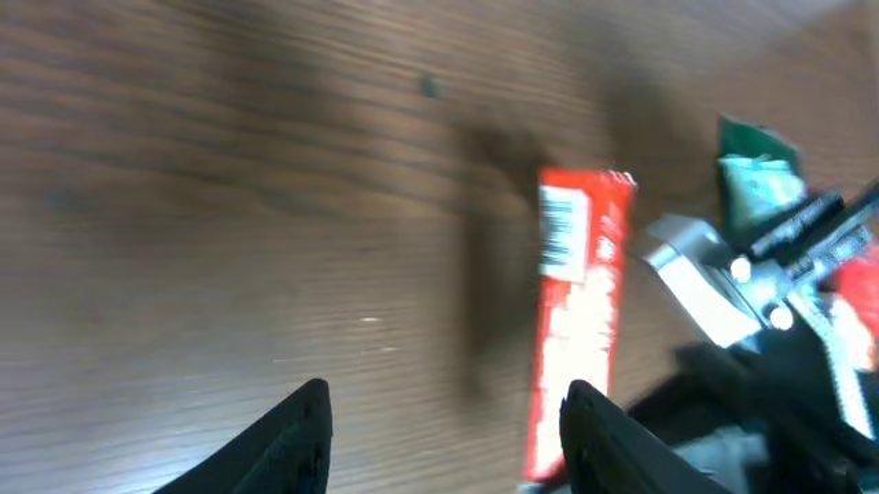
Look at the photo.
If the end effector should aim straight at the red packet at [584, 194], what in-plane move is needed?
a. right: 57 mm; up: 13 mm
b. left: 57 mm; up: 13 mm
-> a. right: 57 mm; up: 13 mm
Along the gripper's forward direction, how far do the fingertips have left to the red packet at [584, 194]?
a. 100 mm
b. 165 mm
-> a. 100 mm
